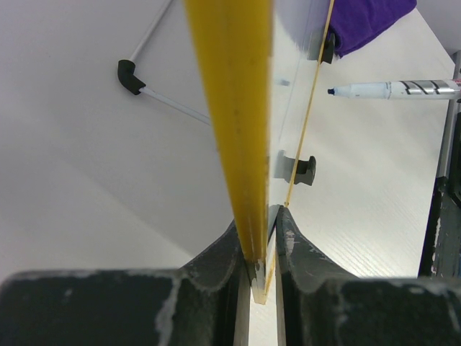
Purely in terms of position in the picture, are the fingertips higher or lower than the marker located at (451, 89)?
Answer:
Lower
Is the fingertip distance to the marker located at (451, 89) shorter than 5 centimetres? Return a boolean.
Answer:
False
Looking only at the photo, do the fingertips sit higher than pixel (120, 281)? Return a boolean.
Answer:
True
